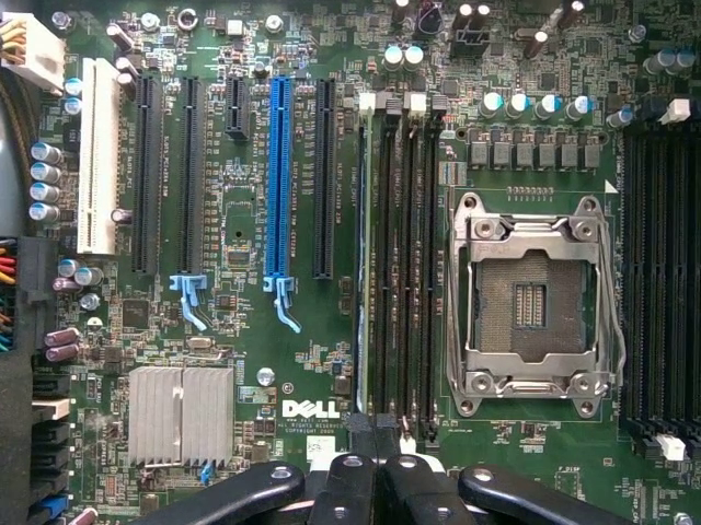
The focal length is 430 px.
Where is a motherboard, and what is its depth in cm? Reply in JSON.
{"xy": [324, 212], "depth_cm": 19.7}
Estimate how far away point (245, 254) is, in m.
0.20
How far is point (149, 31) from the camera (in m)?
0.20
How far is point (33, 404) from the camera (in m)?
0.19
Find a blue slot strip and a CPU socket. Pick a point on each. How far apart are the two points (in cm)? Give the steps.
Blue slot strip: at (278, 283), depth ≈ 18.8 cm
CPU socket: at (529, 314), depth ≈ 19.8 cm
Difference across the image ≈ 11.5 cm
Depth difference = 19.8 − 18.8 = 1.0 cm
Straight-line distance = √(difference across the image² + depth difference²) = √(11.5² + 1.0²) = 11.5 cm
